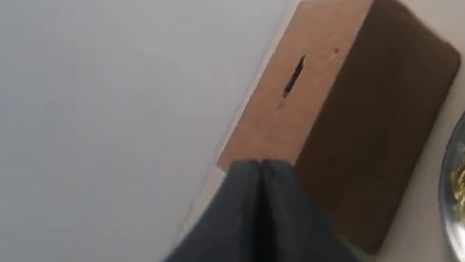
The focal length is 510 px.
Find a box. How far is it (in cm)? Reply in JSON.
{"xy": [346, 105], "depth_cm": 40.0}
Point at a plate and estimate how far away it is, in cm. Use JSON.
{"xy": [463, 242], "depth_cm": 34.4}
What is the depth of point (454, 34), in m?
0.48
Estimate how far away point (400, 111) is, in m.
0.42
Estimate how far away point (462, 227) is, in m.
0.35
